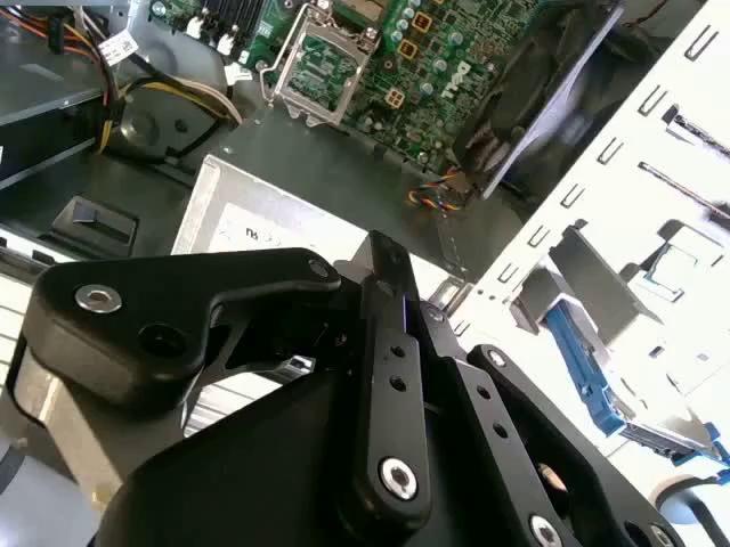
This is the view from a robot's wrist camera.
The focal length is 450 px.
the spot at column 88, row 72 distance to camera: 11 inches
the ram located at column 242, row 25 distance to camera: 12 inches
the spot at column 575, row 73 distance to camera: 7 inches
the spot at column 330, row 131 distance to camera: 13 inches
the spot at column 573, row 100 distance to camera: 7 inches
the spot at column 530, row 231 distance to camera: 8 inches
